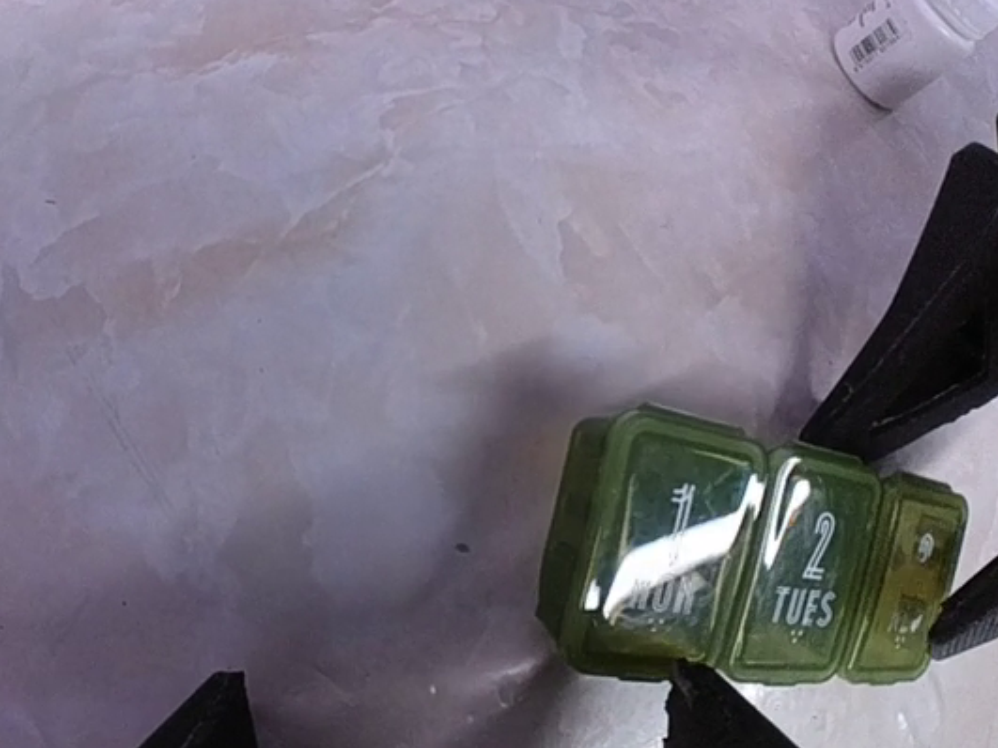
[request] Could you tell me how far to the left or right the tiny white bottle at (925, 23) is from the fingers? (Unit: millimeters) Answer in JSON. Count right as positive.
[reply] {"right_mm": 138}
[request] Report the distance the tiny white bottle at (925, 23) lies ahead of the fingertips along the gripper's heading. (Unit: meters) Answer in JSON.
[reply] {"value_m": 0.109}
